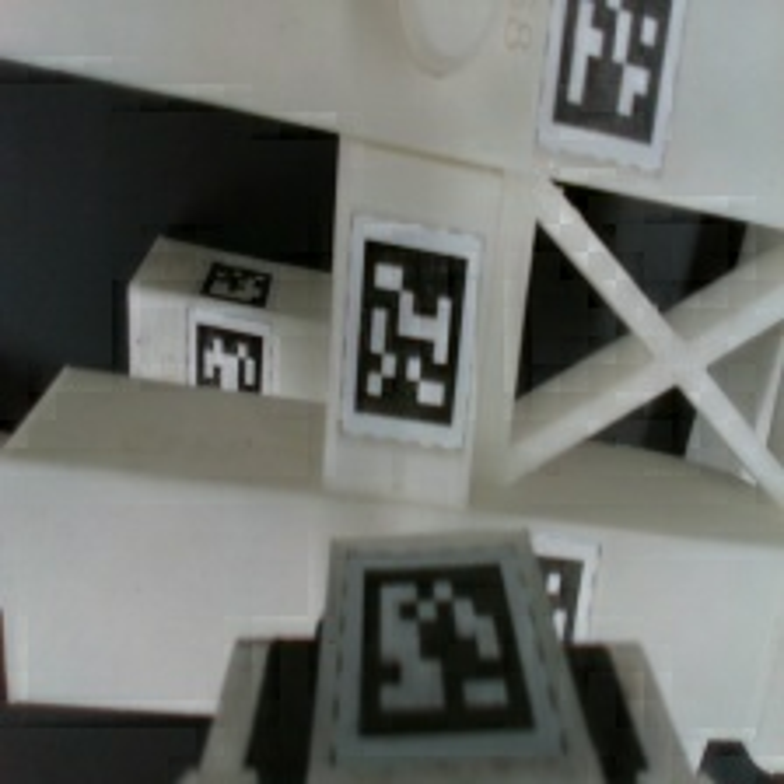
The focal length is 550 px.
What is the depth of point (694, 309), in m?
0.131
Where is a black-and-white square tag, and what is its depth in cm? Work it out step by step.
Pixel: (607, 85)
Opposite edges: (547, 68), (672, 85)
Size in the image = sqrt((672 - 547)**2 + (85 - 68)**2) = 126 px
Actual size ~ 2.4 cm
Depth = focal length * actual size / size in the image = 550 * 2.4 / 126 = 10.5 cm
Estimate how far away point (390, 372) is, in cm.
10.8
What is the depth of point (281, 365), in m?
0.176
